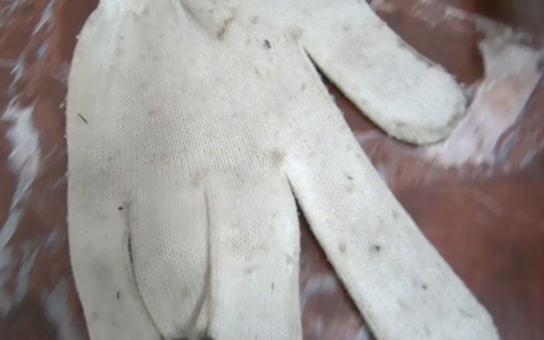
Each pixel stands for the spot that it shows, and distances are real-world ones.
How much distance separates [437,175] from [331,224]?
0.135ft

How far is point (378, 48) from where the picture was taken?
14.0cm

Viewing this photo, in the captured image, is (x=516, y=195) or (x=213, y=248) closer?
(x=213, y=248)

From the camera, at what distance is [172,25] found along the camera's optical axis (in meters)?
0.14

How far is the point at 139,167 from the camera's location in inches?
4.53

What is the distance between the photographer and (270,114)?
0.13 metres

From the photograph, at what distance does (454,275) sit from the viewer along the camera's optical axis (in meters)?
0.11

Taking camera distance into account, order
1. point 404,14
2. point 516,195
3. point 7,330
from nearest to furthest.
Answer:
point 7,330 → point 516,195 → point 404,14

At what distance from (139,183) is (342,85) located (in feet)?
0.27

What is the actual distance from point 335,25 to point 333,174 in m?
0.06

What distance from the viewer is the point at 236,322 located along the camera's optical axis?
0.10m

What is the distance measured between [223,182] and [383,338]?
0.06 m

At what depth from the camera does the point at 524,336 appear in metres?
0.11

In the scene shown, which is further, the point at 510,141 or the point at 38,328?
the point at 510,141

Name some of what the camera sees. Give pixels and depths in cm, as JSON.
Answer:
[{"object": "loose glove", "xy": [197, 160], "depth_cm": 11.7}]

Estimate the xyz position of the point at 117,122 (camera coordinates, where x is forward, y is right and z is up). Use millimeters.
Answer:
(121, -61, 17)

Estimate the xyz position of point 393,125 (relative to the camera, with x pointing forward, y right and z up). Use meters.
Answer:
(0.131, 0.041, 0.015)

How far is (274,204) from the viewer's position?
115 millimetres
